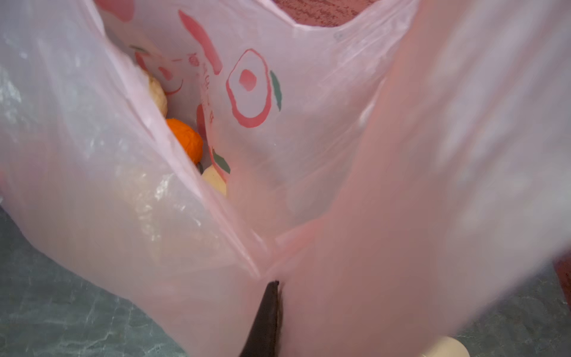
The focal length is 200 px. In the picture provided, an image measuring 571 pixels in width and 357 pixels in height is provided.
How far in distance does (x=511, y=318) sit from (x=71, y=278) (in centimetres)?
62.9

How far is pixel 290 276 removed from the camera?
0.151 m

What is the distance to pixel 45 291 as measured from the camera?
19.9 cm

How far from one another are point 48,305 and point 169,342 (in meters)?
0.120

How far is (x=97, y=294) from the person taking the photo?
0.209 m

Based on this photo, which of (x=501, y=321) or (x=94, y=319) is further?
(x=501, y=321)

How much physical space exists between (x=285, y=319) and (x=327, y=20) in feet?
1.302

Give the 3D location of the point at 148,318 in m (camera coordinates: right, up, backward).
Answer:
(-0.142, -0.139, -0.212)

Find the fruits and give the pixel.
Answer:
(185, 143)

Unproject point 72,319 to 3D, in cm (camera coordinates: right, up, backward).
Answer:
(-20.6, -13.0, -19.7)

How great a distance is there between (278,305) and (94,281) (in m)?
0.240

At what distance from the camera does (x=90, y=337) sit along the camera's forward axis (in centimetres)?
19.5

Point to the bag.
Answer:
[308, 148]

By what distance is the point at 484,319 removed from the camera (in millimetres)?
321

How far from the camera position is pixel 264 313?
0.242ft

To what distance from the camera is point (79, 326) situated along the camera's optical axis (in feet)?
0.643

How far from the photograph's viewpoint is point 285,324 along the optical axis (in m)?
0.074
